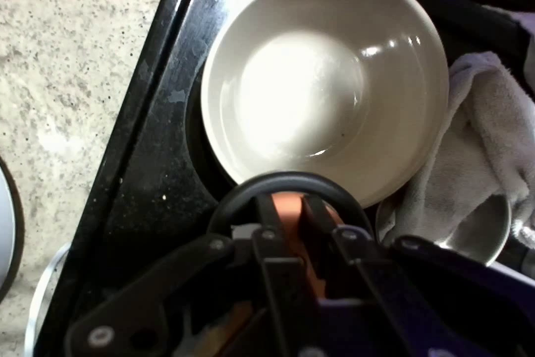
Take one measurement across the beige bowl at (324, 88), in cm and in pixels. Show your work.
True size: about 15.7 cm
Edges: (201, 103), (446, 103)
Size in pixels = 446 - 201 = 245 px
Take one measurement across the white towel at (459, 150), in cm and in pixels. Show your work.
True size: about 13.5 cm
Edges: (456, 226), (464, 56)
Size in pixels = sqrt((464 - 456)^2 + (226 - 56)^2) = 170 px
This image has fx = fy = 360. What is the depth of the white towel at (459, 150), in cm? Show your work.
Distance from the camera = focal length * true size / size in pixels = 360 * 13.5 / 170 = 28.6 cm
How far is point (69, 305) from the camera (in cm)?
35.6
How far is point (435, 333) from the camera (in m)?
0.07
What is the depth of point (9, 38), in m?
0.35
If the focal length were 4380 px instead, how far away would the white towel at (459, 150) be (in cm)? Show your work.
Distance from the camera = focal length * true size / size in pixels = 4380 * 13.5 / 170 = 347.8 cm
